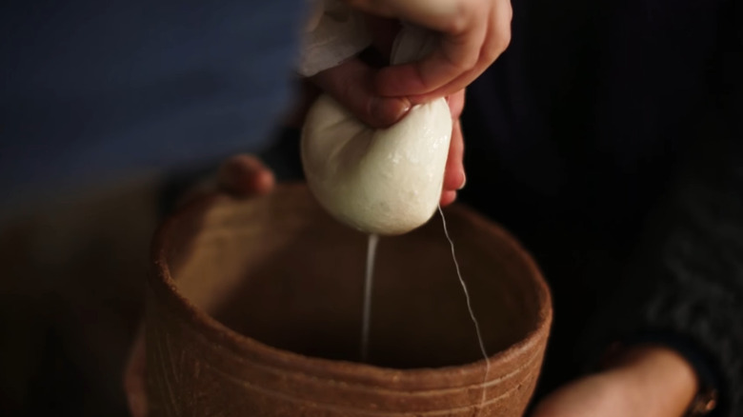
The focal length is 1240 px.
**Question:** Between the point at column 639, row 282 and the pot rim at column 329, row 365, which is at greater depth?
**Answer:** The point at column 639, row 282

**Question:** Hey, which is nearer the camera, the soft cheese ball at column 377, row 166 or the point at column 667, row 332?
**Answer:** The soft cheese ball at column 377, row 166

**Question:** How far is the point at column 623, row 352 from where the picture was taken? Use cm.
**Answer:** 86.7 cm

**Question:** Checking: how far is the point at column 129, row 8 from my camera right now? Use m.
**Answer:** 0.561 m

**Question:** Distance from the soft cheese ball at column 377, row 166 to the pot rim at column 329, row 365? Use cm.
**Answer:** 11.7 cm

